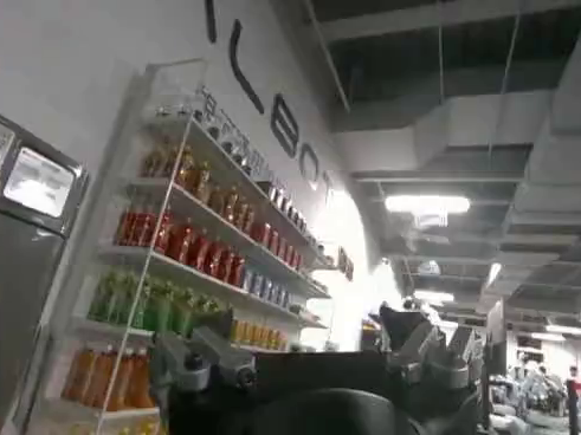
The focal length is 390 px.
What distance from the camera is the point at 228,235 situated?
2.358 meters

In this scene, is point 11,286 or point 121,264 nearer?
point 11,286

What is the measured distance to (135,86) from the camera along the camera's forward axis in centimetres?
206.5

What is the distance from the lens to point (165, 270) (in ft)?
6.172

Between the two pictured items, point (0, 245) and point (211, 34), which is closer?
point (0, 245)

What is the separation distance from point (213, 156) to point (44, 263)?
5.081 feet

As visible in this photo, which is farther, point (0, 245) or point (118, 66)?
point (118, 66)

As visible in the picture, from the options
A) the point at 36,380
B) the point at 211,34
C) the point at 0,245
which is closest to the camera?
the point at 0,245

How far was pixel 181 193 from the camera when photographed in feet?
5.904

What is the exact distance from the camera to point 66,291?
165.0cm

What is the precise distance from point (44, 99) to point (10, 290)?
1.297m

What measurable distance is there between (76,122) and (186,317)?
1.069m

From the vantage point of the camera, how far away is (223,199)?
7.735 ft

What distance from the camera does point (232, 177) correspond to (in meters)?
2.398

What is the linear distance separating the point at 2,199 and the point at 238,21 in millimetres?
2873

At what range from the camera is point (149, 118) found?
1.944m

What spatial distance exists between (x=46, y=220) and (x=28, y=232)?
3.6cm

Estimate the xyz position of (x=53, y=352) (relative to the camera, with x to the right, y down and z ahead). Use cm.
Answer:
(-95.9, 54.8, 156.5)

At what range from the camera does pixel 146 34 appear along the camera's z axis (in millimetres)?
2139

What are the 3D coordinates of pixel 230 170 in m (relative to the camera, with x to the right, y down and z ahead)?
(-0.354, -0.273, 2.310)

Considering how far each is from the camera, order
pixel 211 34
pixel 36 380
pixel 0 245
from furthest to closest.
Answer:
pixel 211 34 > pixel 36 380 > pixel 0 245

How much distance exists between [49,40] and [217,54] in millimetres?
1330

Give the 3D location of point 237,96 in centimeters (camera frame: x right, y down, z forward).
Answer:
(-41.3, -93.7, 305.4)
